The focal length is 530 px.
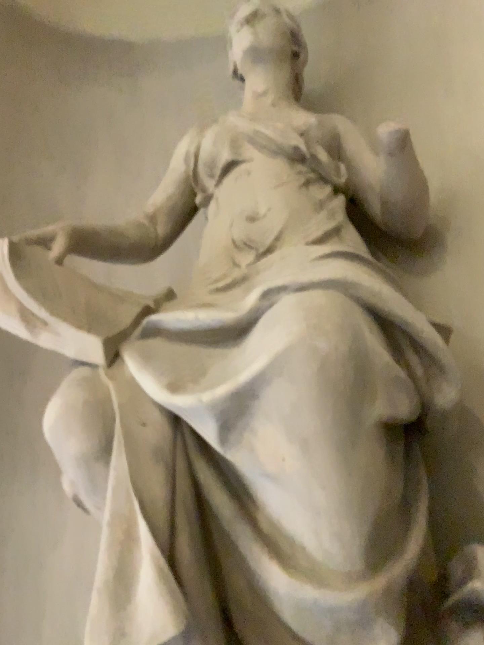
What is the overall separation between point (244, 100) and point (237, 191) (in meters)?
0.63

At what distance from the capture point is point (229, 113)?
7.79 ft

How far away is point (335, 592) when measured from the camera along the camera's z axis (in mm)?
1079

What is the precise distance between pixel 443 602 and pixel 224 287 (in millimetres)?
1025

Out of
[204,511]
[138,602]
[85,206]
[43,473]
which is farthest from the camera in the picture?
[85,206]

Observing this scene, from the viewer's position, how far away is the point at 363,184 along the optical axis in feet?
7.36

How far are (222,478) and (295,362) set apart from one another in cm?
38

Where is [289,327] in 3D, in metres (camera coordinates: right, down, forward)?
(0.10, 0.01, 1.09)

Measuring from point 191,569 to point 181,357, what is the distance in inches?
18.9

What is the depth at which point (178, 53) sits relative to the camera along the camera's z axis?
3.43 m

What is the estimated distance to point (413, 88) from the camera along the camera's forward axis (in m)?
2.61

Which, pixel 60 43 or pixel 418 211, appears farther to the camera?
pixel 60 43

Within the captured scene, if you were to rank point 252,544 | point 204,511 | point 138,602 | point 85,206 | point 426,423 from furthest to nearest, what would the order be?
point 85,206 → point 426,423 → point 204,511 → point 252,544 → point 138,602

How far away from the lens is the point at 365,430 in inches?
43.0

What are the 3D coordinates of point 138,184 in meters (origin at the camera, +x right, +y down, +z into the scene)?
(-0.60, -0.79, 3.05)

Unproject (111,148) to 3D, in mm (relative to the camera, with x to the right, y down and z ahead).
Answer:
(-771, -1005, 3094)

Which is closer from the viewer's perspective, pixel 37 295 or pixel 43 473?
pixel 37 295

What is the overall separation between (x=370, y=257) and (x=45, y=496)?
70.0 inches

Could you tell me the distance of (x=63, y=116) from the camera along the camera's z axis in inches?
122

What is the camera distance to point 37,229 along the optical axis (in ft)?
5.69

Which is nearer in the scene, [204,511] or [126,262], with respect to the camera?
[204,511]

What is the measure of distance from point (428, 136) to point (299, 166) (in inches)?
31.9

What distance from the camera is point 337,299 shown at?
1165 mm
